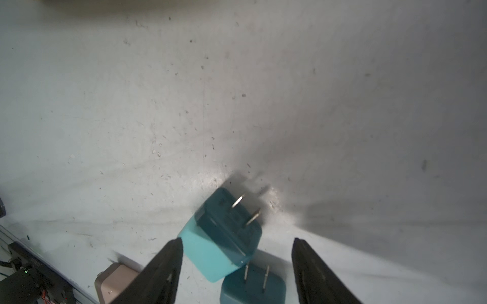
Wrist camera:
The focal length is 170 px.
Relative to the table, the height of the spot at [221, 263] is 1.0 inches.
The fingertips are 1.0 inches off the table.
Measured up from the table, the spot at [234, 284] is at 0.8 inches.
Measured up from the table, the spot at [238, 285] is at 0.7 inches.
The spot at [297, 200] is 0.0 inches above the table.
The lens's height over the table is 3.8 inches.
